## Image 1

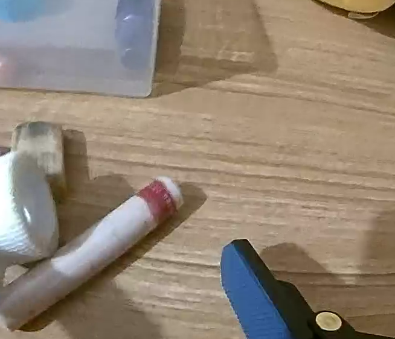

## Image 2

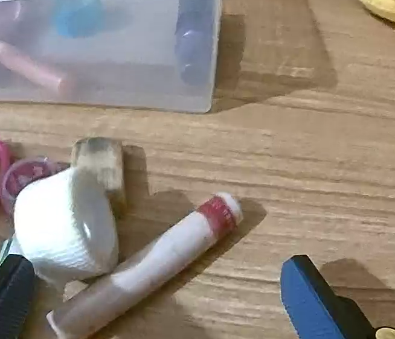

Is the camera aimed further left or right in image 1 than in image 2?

Right.

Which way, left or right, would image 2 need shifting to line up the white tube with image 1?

Left.

